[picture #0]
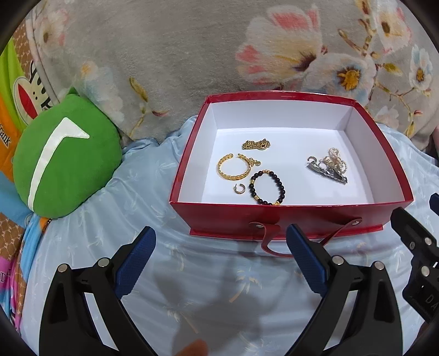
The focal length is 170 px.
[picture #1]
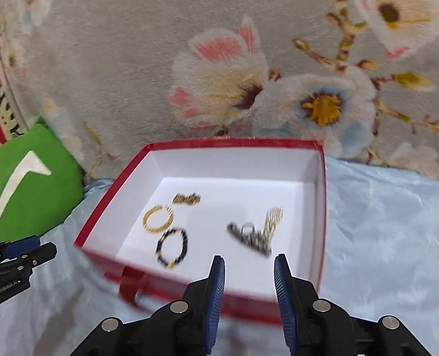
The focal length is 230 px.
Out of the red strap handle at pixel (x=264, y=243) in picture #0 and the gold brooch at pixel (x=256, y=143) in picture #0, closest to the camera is the red strap handle.
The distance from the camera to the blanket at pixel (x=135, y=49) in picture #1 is 33.0 cm.
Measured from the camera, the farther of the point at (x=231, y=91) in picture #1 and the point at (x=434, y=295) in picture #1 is the point at (x=231, y=91) in picture #1.
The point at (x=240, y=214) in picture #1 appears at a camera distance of 36.9 cm.
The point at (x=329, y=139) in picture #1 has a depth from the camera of 37.3 cm.
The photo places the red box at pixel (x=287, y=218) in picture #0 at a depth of 16.6 cm.
